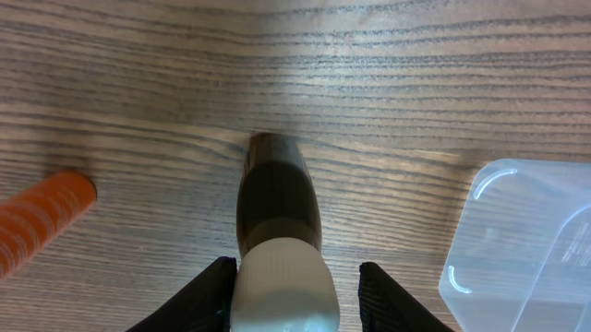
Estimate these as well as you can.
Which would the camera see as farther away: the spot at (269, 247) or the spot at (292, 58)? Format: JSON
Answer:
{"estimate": "spot at (292, 58)"}
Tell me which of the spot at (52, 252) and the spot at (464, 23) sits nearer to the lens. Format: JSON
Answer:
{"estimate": "spot at (464, 23)"}
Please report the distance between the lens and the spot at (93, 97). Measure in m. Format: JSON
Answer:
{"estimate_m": 0.159}
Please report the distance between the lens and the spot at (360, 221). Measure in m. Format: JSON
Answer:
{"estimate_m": 0.197}
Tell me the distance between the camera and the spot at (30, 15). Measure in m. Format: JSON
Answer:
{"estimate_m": 0.144}
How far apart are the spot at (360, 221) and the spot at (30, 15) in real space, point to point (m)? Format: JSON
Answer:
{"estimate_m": 0.210}
